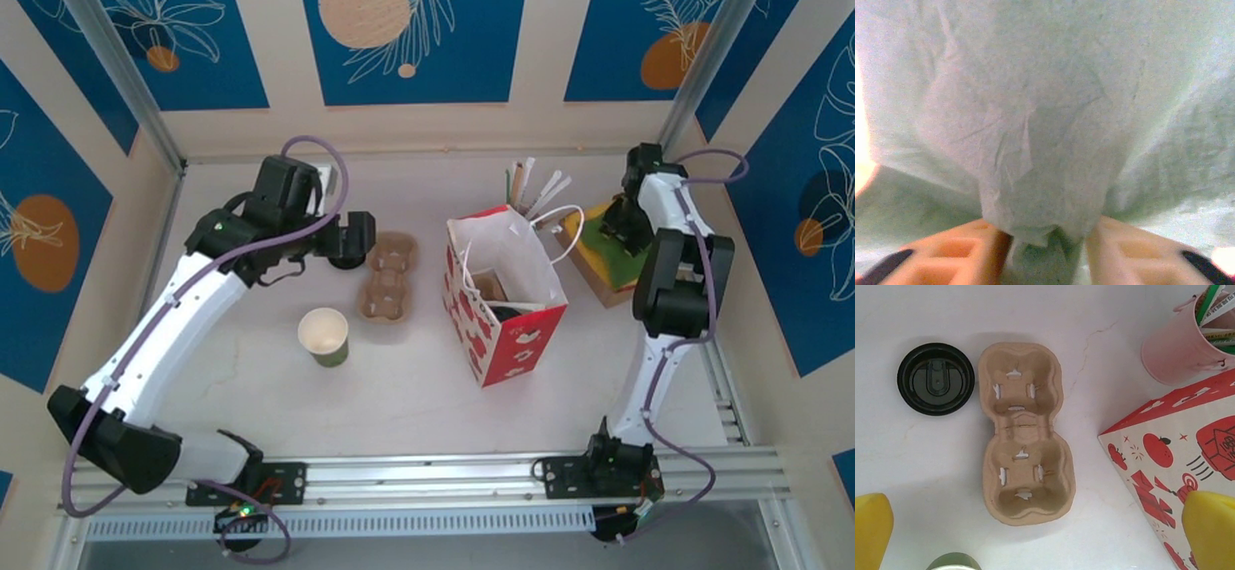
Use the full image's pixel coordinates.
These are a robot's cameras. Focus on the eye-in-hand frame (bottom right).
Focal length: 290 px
What side-to-side motion aligns the claw with the loose black lid at (935,378)?
Answer: 124 mm to the left
By how much should the gripper move forward to bring its tips level with the loose black lid at (935,378)?
Answer: ~271 mm
